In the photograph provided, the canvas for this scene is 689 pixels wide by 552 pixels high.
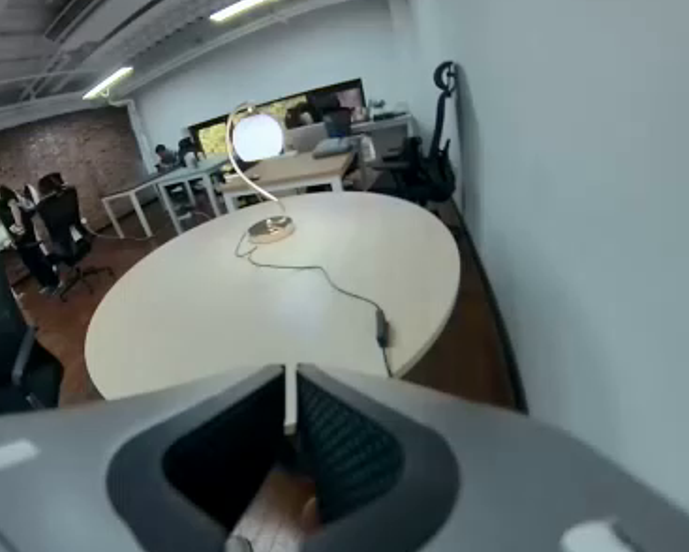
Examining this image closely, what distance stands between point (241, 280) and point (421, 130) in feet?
10.853

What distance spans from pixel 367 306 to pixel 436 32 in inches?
86.66

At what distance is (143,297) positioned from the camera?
0.651 m

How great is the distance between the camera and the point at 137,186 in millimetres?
3128

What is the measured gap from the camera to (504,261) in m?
1.215

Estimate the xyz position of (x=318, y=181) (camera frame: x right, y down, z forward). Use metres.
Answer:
(-0.131, -0.503, 1.456)

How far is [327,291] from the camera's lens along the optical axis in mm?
575

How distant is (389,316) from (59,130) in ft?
20.542

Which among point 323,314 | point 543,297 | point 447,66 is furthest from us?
point 447,66

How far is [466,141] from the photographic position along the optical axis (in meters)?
1.604

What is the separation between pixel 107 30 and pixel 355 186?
11.110ft

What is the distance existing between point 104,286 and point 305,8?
13.576ft

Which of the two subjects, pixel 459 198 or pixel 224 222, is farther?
pixel 459 198

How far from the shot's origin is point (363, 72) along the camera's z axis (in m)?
3.412

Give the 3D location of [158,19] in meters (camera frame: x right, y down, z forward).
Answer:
(-2.320, -3.349, 2.312)

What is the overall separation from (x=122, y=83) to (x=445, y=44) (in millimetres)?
5324

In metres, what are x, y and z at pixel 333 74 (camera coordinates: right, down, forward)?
(-0.067, -2.869, 3.487)

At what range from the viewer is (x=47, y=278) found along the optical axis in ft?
7.308

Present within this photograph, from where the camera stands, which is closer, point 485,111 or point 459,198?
point 485,111

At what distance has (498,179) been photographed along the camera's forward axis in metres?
1.145

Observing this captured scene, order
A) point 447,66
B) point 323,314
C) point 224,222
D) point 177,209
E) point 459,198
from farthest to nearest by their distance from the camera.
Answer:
point 177,209, point 459,198, point 447,66, point 224,222, point 323,314

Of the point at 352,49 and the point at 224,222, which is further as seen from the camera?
the point at 352,49

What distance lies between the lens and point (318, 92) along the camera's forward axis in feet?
12.082
